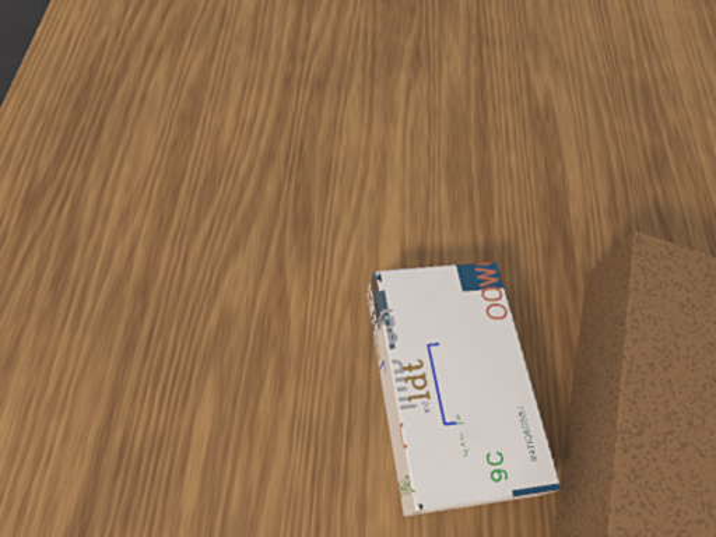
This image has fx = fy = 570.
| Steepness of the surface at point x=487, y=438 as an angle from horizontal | 0° |
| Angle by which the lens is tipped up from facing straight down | 28° |
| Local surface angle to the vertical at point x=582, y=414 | 0° |
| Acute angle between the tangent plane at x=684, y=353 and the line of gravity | 90° |
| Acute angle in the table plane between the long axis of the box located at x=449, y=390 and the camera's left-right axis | 82° |
